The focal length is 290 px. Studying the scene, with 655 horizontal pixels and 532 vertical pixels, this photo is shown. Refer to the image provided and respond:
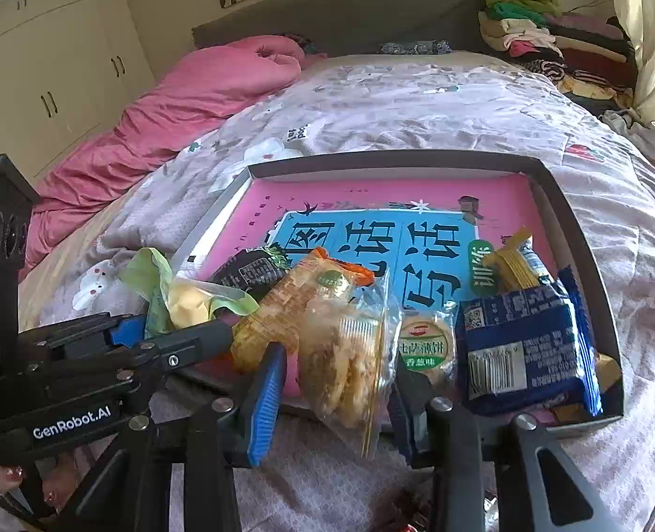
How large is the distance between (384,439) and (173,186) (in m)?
0.44

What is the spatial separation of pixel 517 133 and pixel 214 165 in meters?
0.46

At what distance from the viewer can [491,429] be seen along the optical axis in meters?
0.07

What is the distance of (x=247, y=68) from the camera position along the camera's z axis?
63.2 cm

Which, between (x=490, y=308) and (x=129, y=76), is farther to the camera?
(x=129, y=76)

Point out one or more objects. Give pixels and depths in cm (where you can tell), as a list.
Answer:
- box (565,210): 15.5 cm
- clear-wrapped pastry (342,360)

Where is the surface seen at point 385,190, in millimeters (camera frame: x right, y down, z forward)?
(53, -69, 254)

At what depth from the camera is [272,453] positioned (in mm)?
124

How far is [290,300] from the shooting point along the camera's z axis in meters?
0.16

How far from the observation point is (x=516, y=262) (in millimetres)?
140

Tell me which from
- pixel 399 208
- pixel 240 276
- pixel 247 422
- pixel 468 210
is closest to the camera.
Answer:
pixel 247 422

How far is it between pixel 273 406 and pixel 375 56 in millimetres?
1741

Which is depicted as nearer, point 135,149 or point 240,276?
point 240,276

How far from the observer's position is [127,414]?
0.241ft

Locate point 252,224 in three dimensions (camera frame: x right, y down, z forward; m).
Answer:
(-0.072, -0.040, 0.267)

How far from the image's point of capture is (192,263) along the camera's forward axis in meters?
0.23

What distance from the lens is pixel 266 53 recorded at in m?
0.93

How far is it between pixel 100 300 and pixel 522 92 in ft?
2.92
